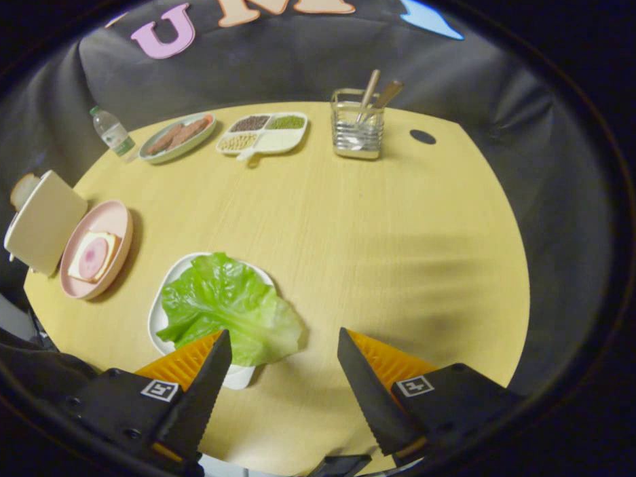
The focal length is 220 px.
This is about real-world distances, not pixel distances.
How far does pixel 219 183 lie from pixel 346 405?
1.228 feet

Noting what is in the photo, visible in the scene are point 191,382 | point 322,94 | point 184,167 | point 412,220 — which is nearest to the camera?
point 191,382

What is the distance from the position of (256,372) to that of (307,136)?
0.418 metres

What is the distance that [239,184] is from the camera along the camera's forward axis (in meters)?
0.311

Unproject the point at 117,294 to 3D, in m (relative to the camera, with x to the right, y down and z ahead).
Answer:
(-0.284, 0.090, 0.212)

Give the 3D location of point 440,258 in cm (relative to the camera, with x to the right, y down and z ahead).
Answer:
(14.7, 2.5, 23.7)

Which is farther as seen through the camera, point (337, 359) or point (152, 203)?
point (152, 203)

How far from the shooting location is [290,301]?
21.5cm

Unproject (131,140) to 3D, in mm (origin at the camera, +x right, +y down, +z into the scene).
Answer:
(-470, -309, 369)

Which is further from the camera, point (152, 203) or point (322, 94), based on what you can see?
point (322, 94)

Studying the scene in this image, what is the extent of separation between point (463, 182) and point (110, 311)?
59.8cm

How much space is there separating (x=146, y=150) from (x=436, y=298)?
2.164ft

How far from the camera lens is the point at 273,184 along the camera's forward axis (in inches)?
12.08

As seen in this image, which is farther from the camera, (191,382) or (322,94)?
(322,94)

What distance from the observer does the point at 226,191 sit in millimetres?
304

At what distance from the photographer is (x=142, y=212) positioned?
295 mm

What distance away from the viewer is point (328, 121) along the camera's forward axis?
0.407 meters

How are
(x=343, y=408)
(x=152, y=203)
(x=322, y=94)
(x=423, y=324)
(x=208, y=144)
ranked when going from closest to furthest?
(x=343, y=408) → (x=423, y=324) → (x=152, y=203) → (x=208, y=144) → (x=322, y=94)

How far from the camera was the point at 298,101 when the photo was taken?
1.781 feet

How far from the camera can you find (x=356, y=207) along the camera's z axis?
27.9cm

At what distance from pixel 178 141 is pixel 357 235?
1.441 ft

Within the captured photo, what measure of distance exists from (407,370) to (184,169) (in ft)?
1.495

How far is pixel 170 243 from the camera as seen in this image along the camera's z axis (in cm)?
25.8
